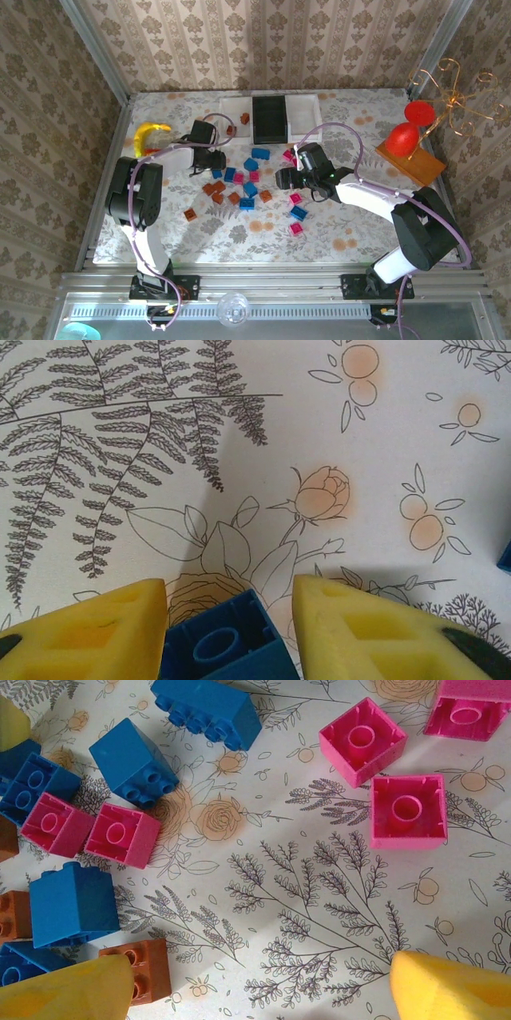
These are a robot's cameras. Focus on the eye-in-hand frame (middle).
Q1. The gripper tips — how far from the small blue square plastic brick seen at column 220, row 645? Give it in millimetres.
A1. roughly 13 mm

